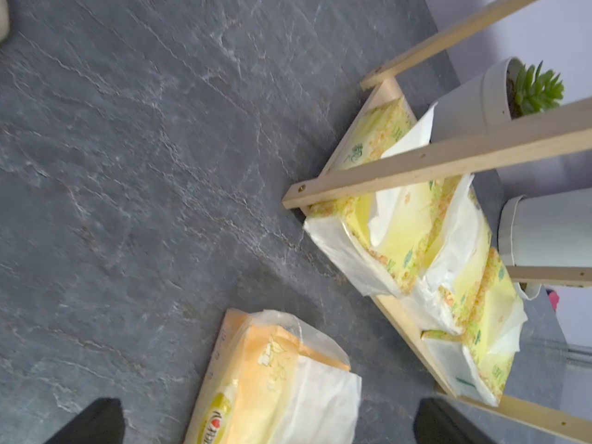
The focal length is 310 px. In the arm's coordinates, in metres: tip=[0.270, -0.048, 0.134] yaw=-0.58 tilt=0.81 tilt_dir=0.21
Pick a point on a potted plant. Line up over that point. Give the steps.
Potted plant: pixel (511, 91)
Where the gripper would land: (145, 338)
Error right in the image ≈ 0.363 m
Error up in the image ≈ 0.219 m
Image right, in the arm's axes = (cos(yaw), sin(yaw)) = (cos(-0.58), sin(-0.58)) = (0.836, -0.548)
Image up, in the arm's axes = (-sin(yaw), cos(yaw)) = (0.548, 0.836)
Move = error right × image right + error up × image up = 0.363 × (0.836, -0.548) + 0.219 × (0.548, 0.836) = (0.423, -0.016) m
Goal = tip + move = (0.270, -0.048) + (0.423, -0.016) = (0.693, -0.064) m
Length of the move = √(0.423² + (-0.016)²) = 0.423 m
Lined up before the move (within 0.02 m)? 0.423 ≥ 0.02, so no
